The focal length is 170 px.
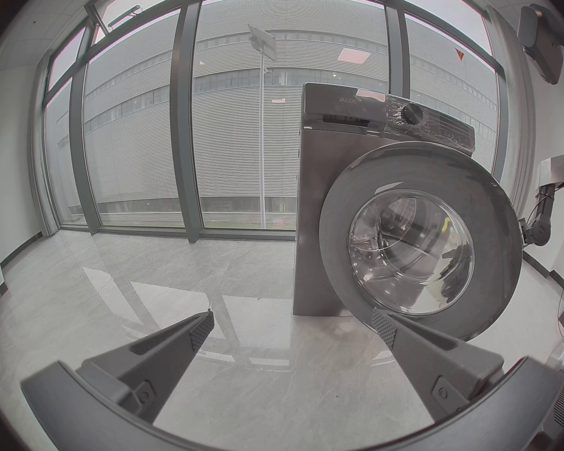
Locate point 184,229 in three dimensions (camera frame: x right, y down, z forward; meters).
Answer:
(-0.841, 0.033, 1.362)

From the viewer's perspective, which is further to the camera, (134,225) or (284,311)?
(134,225)

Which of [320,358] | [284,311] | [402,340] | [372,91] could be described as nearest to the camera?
[402,340]

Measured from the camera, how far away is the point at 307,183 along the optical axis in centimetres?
45.0

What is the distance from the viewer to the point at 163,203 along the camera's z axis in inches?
50.96

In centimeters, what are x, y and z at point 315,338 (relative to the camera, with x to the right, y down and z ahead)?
(12.9, 45.2, 59.4)

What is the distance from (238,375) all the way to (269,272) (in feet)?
1.92

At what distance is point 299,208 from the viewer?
481mm

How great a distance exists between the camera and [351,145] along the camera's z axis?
0.39 m

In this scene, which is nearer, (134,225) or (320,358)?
(320,358)

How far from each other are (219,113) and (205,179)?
0.49 meters

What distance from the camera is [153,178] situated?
120.8 cm

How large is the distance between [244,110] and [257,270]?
1.04 metres

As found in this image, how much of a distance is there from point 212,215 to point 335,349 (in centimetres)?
124.3

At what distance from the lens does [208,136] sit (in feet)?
3.57

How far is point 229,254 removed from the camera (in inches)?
44.68

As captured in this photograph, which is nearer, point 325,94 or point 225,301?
point 325,94

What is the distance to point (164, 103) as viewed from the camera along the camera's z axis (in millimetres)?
960

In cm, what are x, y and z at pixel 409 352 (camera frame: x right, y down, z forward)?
(5.8, 5.8, 5.4)

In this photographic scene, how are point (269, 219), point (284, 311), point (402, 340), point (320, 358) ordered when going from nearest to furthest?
1. point (402, 340)
2. point (320, 358)
3. point (284, 311)
4. point (269, 219)

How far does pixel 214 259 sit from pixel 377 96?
1161 mm

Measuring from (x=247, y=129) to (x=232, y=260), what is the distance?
2.904 ft

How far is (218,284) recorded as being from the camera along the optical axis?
87.4cm
